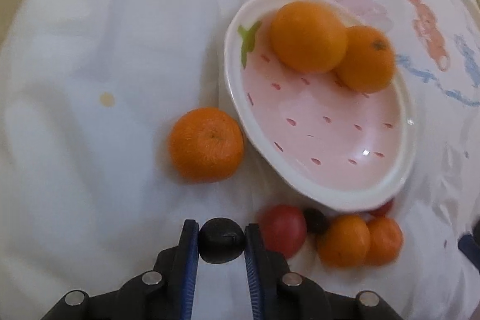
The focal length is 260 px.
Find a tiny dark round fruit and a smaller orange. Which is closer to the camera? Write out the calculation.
Tiny dark round fruit: pixel (222, 241), depth ≈ 10.9 cm
Smaller orange: pixel (386, 235), depth ≈ 17.1 cm
Depths: 10.9 < 17.1
Closer: tiny dark round fruit
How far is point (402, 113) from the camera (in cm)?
20.6
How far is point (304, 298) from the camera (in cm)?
6.9
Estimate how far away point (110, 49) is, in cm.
14.3
